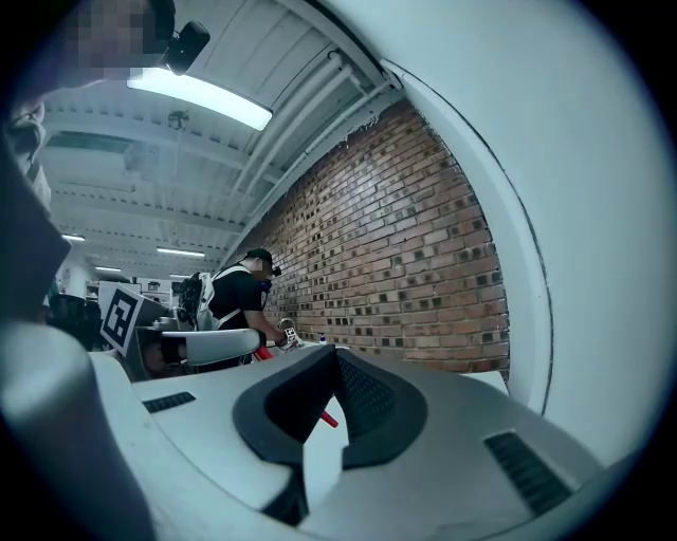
- depth to the surface at (245, 207): 2.50 m
- the surface at (407, 245) camera range: 0.78 m
- proximity winner the surface at (240, 191) vs the surface at (264, 194): the surface at (240, 191)
- camera range to the surface at (467, 203): 0.59 m
- the surface at (236, 229) vs the surface at (308, 210) farther: the surface at (236, 229)
